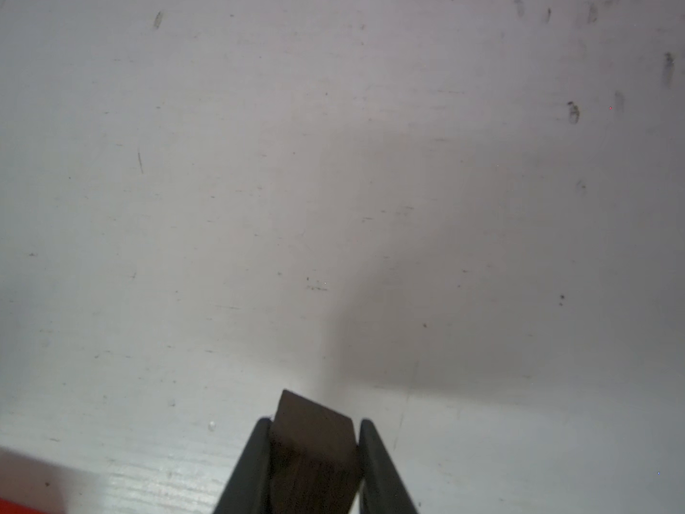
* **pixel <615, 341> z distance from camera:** 5.5 inches.
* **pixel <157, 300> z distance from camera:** 5.3 inches.
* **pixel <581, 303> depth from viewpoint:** 5.5 inches.
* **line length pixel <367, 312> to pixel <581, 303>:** 3.3 inches.
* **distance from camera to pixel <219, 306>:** 5.3 inches.
